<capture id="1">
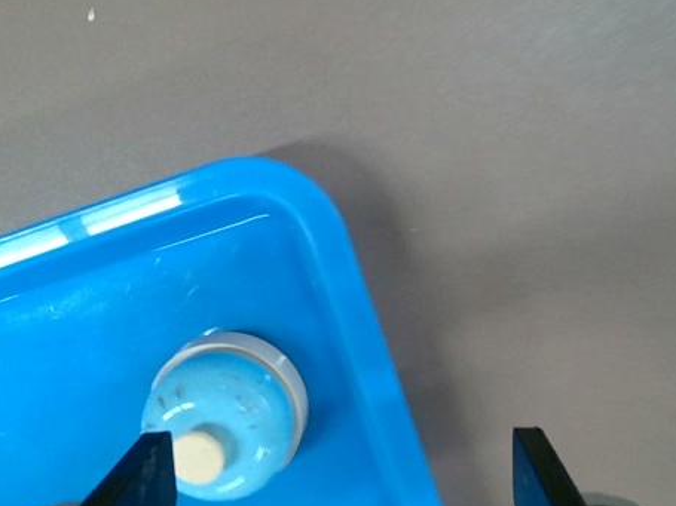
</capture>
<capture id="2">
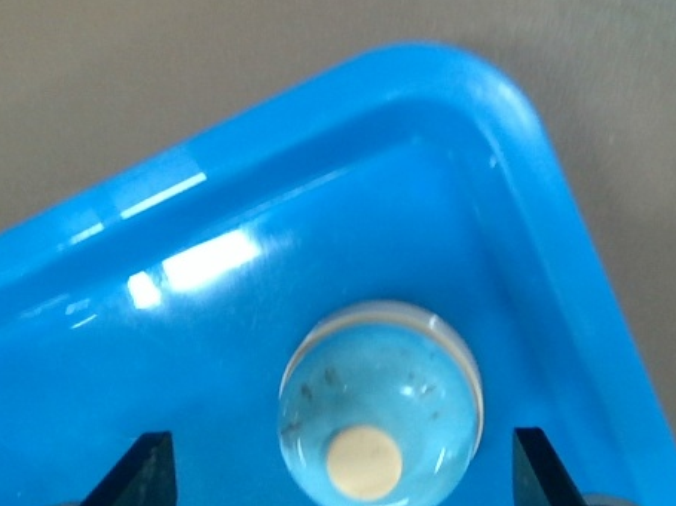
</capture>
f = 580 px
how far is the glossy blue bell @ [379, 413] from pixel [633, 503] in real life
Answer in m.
0.076
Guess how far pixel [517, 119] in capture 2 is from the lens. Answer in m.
0.140
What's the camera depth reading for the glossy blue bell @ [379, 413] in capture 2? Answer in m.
0.154
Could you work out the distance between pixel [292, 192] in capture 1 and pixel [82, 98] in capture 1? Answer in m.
0.105
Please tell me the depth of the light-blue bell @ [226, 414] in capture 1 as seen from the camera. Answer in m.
0.216
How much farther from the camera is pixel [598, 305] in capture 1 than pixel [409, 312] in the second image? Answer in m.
0.048
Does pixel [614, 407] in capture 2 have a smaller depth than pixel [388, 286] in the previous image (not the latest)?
yes
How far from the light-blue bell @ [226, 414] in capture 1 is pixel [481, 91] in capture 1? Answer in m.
0.155
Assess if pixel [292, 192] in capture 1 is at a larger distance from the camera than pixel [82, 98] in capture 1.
no
